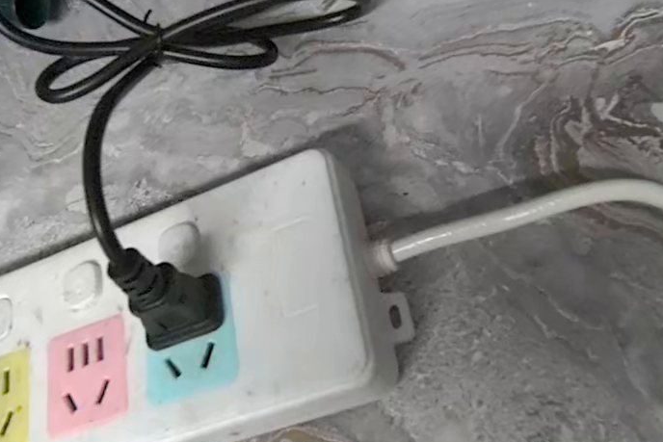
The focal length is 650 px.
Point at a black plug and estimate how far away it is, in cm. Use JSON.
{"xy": [173, 299], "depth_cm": 19.8}
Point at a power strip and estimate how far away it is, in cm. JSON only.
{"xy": [32, 400], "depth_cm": 23.1}
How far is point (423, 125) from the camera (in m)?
0.246
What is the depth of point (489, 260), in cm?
22.0
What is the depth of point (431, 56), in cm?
25.5
